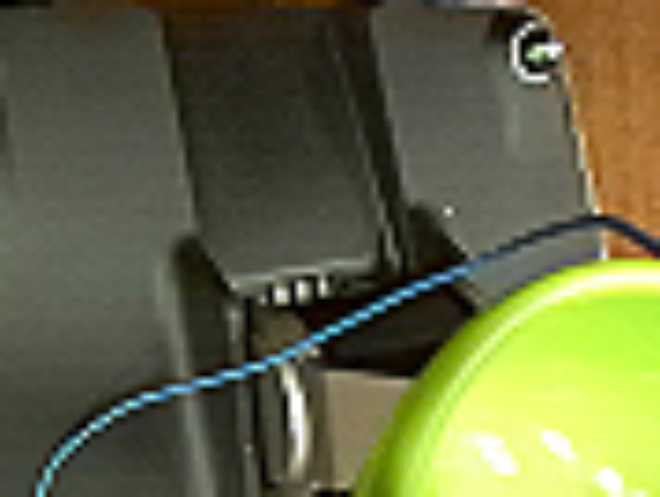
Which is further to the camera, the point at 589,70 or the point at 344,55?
the point at 589,70

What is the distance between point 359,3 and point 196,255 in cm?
29.5

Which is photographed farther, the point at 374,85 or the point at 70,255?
the point at 374,85

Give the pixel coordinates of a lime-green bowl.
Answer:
(604,433)

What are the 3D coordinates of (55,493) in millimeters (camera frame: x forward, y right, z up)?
(400, -171, -154)

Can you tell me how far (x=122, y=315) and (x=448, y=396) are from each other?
33.7 cm

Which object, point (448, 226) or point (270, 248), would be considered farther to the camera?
point (448, 226)

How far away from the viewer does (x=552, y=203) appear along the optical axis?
680 mm

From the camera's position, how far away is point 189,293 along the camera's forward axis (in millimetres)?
446

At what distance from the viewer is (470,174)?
0.630 metres

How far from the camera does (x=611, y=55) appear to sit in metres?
1.196

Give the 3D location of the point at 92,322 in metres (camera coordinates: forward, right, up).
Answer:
(0.424, -0.156, -0.049)

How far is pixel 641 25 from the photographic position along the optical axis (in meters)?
1.233

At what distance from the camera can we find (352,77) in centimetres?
59.9

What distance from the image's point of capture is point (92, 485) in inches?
16.12

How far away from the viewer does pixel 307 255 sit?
1.819ft

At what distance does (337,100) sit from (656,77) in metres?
0.862

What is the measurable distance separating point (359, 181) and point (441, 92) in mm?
112
